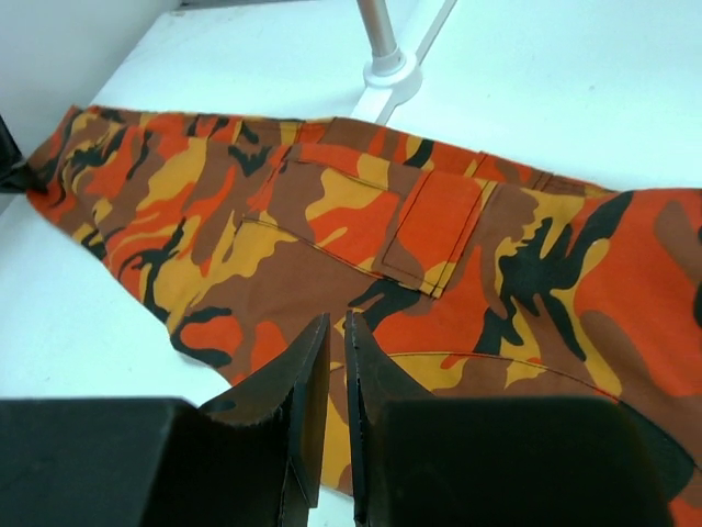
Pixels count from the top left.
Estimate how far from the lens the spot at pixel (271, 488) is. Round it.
6 cm.
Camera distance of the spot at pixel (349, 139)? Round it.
41 cm.
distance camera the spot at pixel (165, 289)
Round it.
42 cm.
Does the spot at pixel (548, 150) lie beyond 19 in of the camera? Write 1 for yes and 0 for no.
0
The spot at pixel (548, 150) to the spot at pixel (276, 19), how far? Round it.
45 cm.
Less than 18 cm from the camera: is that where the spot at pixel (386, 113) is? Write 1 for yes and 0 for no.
0
